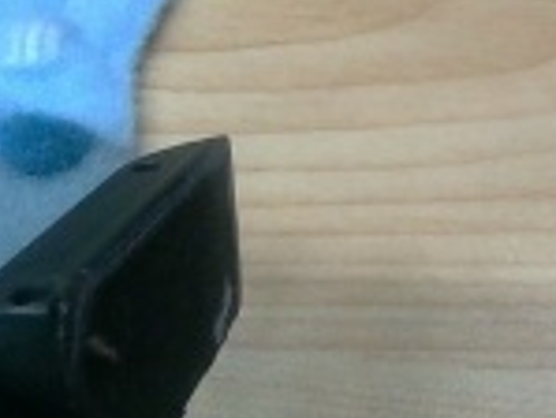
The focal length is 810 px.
Operator: Order the point at (98, 360) and the point at (505, 143) by distance to the camera: which is closest?
Robot: The point at (98, 360).
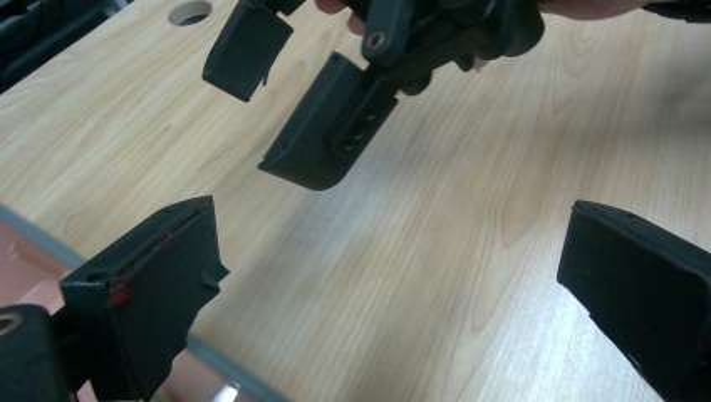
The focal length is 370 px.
Operator: Order the point at (274, 309) and the point at (156, 56) by distance to the camera: which is closest?
Robot: The point at (274, 309).
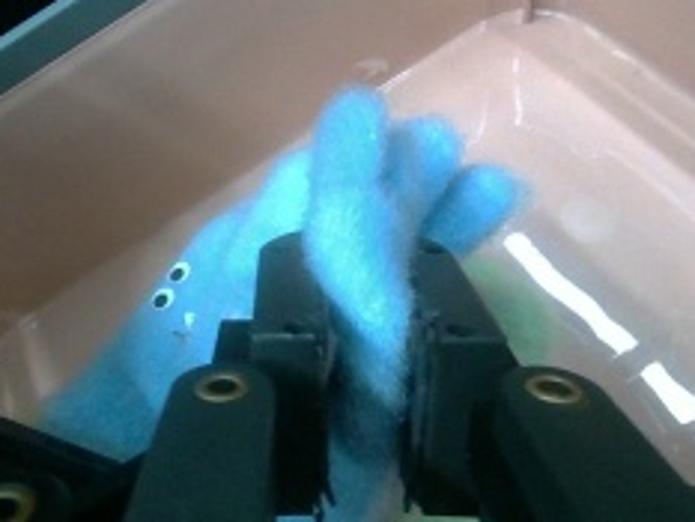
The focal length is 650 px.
Operator: Order the point at (356, 407) and the point at (99, 114) by distance to the camera: which is closest?
Robot: The point at (356, 407).
